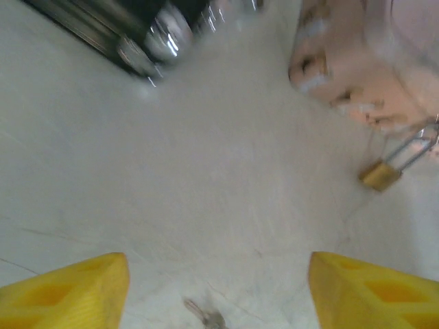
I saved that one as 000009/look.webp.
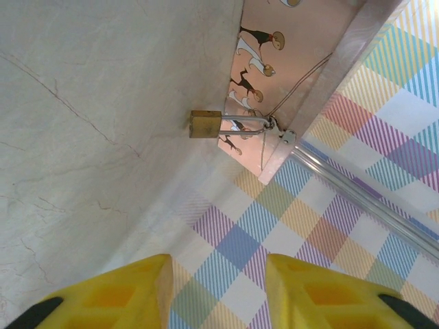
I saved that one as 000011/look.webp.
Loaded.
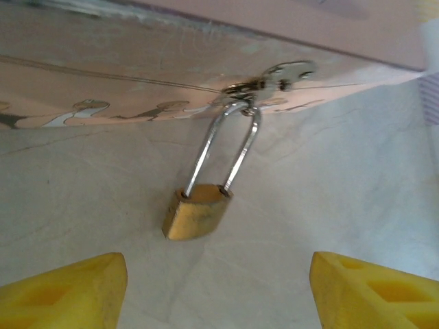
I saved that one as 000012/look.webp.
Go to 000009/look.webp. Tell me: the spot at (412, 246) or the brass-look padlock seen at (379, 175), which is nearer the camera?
Going with the brass-look padlock seen at (379, 175).

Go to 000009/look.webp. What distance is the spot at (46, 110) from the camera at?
The camera is 14.9 centimeters from the spot at (46, 110).

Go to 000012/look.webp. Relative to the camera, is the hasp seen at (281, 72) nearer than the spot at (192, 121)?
yes

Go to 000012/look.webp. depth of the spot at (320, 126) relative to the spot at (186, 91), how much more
Close to 14.2 centimeters.

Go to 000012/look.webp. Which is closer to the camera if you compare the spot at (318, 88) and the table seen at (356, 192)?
The spot at (318, 88), it seems.

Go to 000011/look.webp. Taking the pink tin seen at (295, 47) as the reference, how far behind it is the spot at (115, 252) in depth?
About 13.0 centimeters further away.

